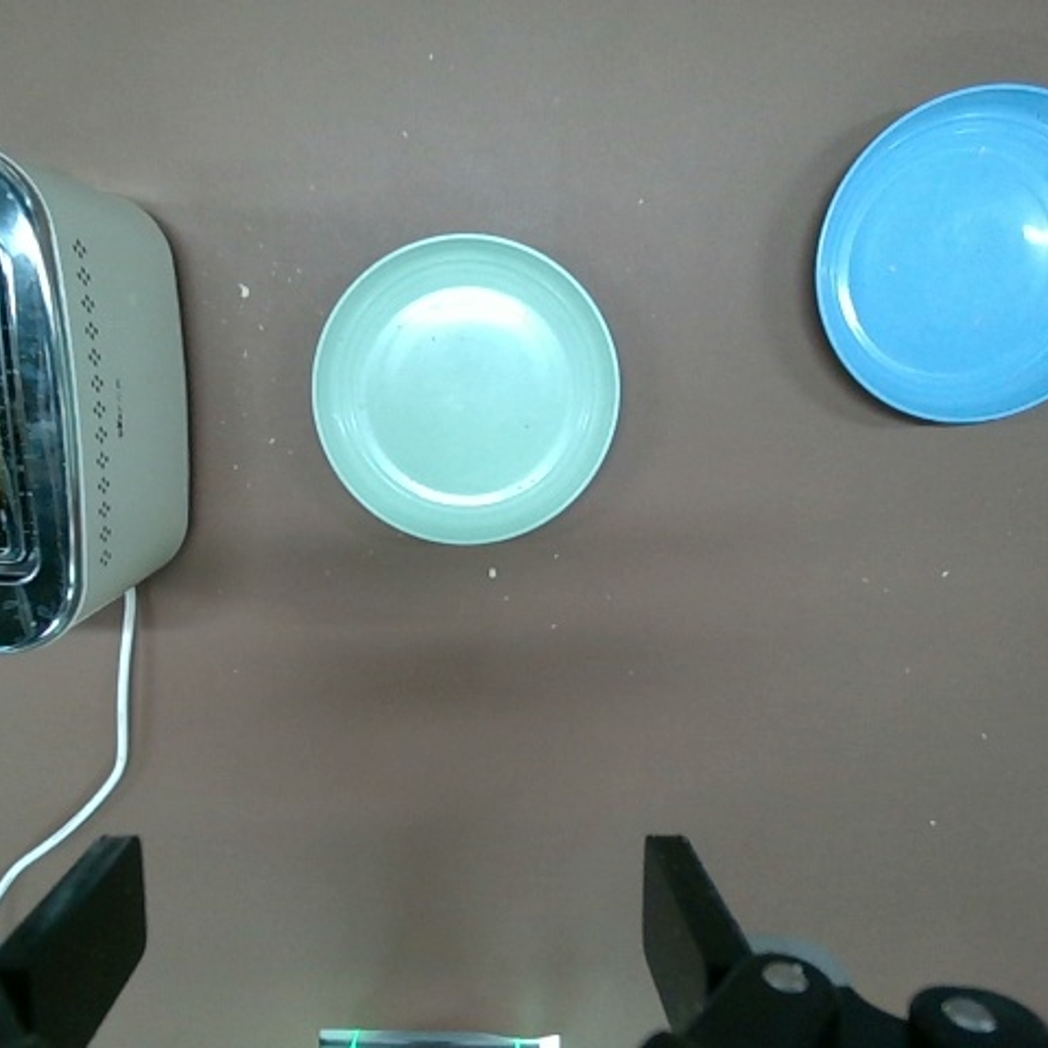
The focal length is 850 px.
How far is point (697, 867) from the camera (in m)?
0.135
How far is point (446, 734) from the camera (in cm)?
62.6
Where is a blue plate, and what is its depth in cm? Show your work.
Location: (979, 252)
Edge pixels: (979, 88), (979, 420)
Apparent size = 420 - 88 = 332 px
Physical size: about 19.9 cm
Depth = focal length * physical size / apparent size = 850 * 19.9 / 332 = 50.9 cm
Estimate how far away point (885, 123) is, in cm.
52.1
